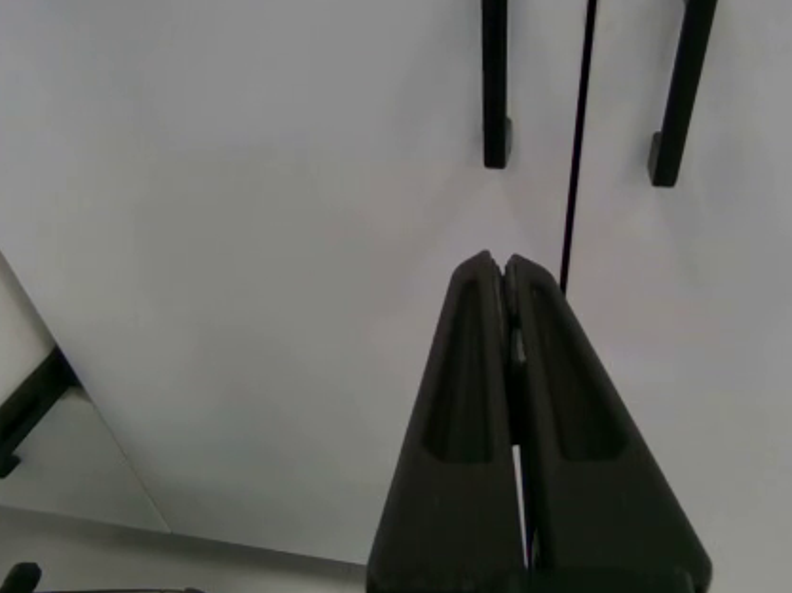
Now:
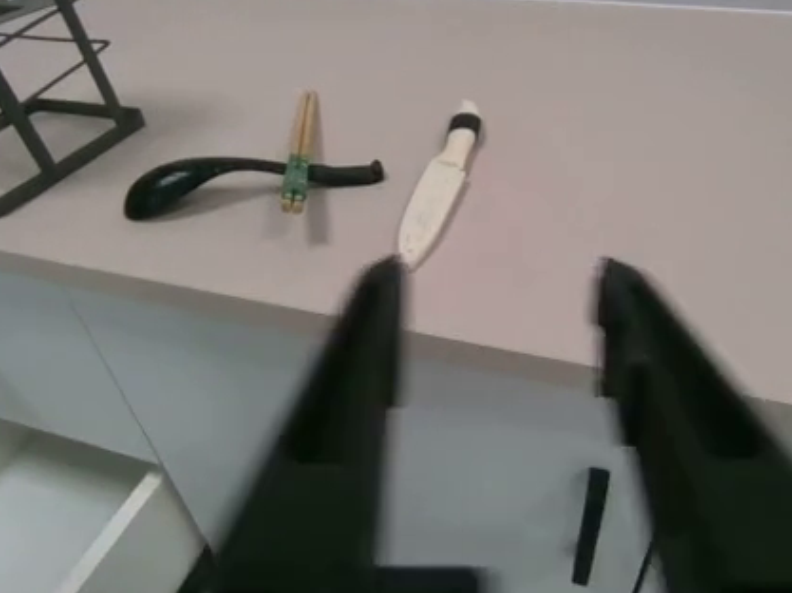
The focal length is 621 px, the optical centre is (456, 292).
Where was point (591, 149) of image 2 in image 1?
out of view
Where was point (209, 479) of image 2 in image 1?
[12, 189]
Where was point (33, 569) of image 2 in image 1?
out of view
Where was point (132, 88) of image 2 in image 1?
out of view
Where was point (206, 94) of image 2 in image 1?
out of view
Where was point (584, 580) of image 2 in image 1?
[497, 156]
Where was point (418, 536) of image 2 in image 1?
[287, 205]
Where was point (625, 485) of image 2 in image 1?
out of view
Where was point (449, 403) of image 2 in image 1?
out of view
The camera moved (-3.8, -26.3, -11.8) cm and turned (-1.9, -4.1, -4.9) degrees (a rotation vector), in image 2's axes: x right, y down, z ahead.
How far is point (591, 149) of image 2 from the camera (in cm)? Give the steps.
Same point in image 1: out of view, so can't triangulate
Depth ≈ 46.1 cm
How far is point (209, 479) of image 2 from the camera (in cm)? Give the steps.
Same point in image 1: (12, 189)
Lens distortion: small
Corrected for the turn = (12, 189) rotated by (1.9, 4.1, 4.9) degrees = (84, 139)
Parallax in y = 139 - 479 = -340 px
Pixels from centre = 139 - 292 = -153 px
Depth = (focal length · move down - pixels from centre · move ahead) / parallax = (621 · (-26.3) - (-153) · (-11.8)) / (-340) = (-16332.3 - 1805.4) / (-340) = -18137.7 / (-340) = 53.3 cm
